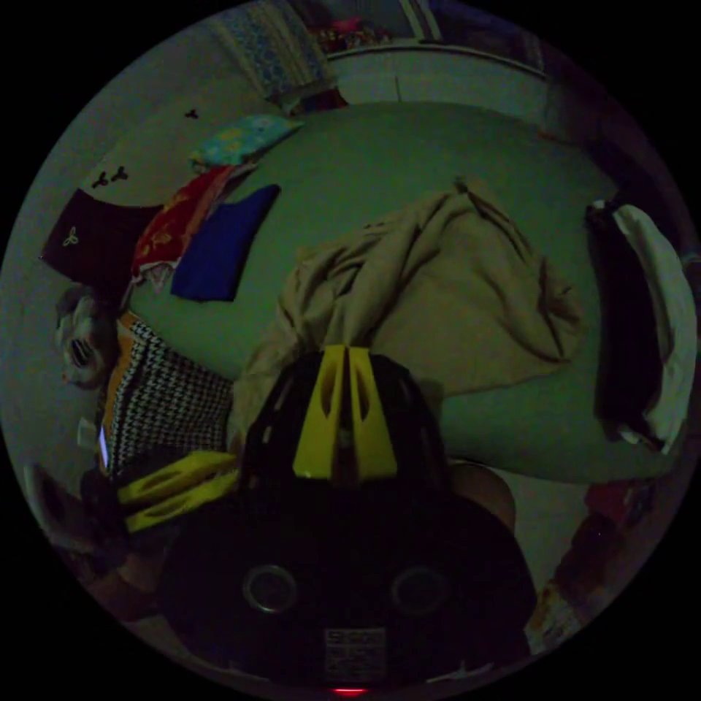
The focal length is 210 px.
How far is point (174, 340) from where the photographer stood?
52.5 centimetres

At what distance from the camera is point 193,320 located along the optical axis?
0.492 metres

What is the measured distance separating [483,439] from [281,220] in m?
0.623

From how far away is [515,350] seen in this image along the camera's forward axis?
245 mm

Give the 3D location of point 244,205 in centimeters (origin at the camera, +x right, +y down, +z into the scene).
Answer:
(-33.8, -47.8, 49.6)

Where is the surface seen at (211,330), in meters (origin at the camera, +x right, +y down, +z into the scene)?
(-0.361, -0.069, 0.459)

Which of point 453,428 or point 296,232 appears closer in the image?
point 453,428

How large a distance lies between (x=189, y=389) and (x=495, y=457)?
1036mm

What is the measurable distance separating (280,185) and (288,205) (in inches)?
7.90

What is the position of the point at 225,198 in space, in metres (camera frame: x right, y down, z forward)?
(-0.568, -0.712, 0.662)

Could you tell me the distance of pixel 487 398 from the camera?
0.248 m

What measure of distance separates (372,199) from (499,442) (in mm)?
534

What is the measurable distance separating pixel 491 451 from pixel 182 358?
99.3cm

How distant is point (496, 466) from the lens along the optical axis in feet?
0.772

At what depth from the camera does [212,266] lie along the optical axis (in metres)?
0.459

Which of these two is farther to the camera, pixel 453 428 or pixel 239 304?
pixel 239 304

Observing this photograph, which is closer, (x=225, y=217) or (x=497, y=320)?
(x=497, y=320)

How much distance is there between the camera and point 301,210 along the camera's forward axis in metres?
0.435

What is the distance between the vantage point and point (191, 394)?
74.1cm

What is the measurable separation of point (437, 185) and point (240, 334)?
1.894 feet

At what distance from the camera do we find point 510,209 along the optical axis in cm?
29.6
